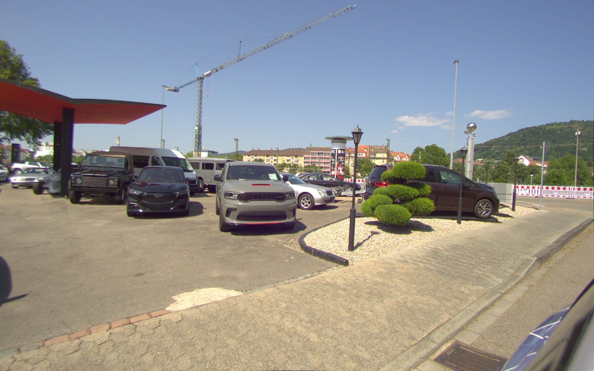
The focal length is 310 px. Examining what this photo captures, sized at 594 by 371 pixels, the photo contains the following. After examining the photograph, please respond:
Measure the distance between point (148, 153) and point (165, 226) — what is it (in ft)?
32.0

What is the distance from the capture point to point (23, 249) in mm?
5404

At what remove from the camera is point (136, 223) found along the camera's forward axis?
856 cm

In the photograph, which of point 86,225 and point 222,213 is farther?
point 86,225

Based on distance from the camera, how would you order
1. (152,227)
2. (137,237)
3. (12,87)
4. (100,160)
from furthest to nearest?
(100,160)
(12,87)
(152,227)
(137,237)

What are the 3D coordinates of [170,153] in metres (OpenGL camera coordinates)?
(-6.73, 1.51, -16.91)

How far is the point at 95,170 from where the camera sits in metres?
12.1

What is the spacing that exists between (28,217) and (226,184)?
6.24 m

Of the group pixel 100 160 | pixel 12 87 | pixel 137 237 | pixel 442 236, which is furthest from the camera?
pixel 100 160

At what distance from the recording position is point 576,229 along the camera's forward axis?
8.62m

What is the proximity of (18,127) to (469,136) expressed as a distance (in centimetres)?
4436

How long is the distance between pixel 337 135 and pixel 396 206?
18292 millimetres

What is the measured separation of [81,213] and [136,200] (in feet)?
7.46

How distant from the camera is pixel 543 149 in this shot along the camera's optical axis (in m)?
14.4

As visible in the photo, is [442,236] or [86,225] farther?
[86,225]

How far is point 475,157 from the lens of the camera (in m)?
19.0

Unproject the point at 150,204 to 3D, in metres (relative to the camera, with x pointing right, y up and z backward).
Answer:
(-4.29, -0.64, -9.25)

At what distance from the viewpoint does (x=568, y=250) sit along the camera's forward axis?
6838mm

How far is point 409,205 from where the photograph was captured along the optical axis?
725 cm

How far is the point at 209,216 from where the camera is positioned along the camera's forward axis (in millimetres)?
9980

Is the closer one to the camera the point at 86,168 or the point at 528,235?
the point at 528,235

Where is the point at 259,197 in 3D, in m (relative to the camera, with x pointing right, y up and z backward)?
(-0.80, -0.36, -7.23)

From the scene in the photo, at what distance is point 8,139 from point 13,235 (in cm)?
4950
